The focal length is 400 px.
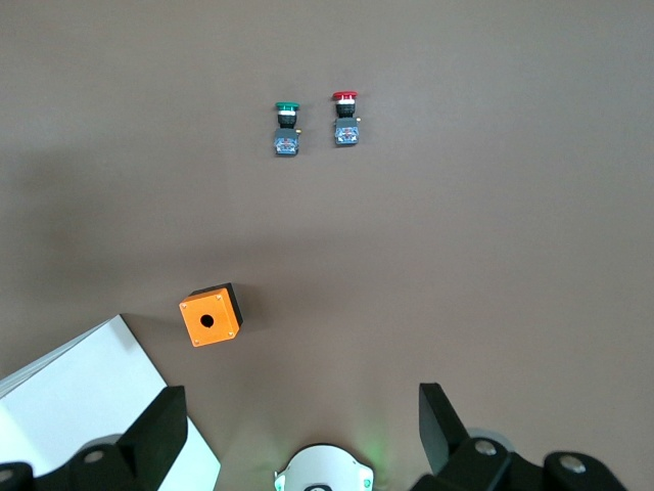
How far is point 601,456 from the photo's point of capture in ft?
2.460

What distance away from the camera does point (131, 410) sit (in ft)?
2.003

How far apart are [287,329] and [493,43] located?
1.881 feet

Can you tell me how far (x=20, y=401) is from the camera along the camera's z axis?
0.453 meters

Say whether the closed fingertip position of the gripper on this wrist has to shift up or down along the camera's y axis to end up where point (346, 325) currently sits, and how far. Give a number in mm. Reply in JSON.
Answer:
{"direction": "down", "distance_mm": 80}

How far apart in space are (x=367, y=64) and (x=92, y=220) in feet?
1.720

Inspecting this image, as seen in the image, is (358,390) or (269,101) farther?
(358,390)

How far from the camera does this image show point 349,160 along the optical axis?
0.643 m

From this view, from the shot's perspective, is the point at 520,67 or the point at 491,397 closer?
the point at 520,67

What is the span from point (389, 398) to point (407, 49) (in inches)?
23.53

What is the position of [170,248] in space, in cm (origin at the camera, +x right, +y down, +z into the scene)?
(-27.3, 0.2, 67.8)

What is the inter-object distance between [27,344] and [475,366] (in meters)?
0.821

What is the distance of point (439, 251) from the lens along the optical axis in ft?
2.203

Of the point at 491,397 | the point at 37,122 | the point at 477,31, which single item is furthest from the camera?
the point at 491,397

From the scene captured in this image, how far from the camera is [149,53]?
24.17 inches

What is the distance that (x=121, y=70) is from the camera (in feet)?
2.034

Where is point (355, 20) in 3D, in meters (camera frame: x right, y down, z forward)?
(0.040, -0.345, 0.599)

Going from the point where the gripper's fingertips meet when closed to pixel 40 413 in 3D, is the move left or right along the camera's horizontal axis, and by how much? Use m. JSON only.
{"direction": "left", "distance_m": 0.335}

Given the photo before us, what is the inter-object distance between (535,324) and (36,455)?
0.748m

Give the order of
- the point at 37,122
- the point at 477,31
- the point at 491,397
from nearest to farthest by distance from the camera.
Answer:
the point at 477,31 < the point at 37,122 < the point at 491,397

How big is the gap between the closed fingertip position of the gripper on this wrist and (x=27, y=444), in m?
0.457

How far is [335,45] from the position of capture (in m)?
0.607

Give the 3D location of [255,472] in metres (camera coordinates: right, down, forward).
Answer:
(-0.144, 0.441, 0.770)

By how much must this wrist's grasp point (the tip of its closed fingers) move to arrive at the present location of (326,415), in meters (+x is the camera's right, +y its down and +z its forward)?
(0.006, 0.257, 0.577)

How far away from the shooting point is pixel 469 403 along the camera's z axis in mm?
731

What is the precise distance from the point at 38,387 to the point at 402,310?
534mm

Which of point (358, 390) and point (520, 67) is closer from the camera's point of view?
point (520, 67)
